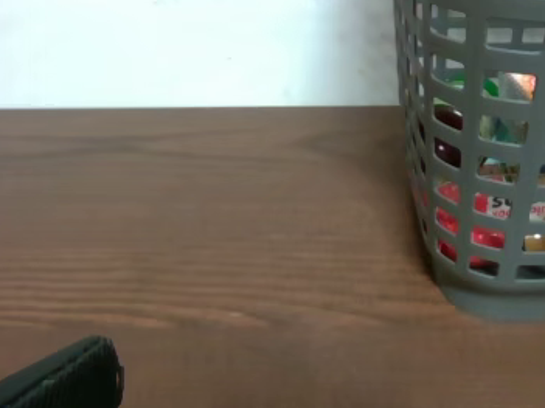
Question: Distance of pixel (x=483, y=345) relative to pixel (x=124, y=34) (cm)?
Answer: 51.0

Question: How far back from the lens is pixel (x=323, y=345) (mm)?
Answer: 310

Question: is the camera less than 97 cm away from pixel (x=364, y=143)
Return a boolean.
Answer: true

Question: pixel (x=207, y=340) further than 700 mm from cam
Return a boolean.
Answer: false

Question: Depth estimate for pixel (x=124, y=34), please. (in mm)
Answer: 603

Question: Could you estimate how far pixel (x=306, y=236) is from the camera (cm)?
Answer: 40.3

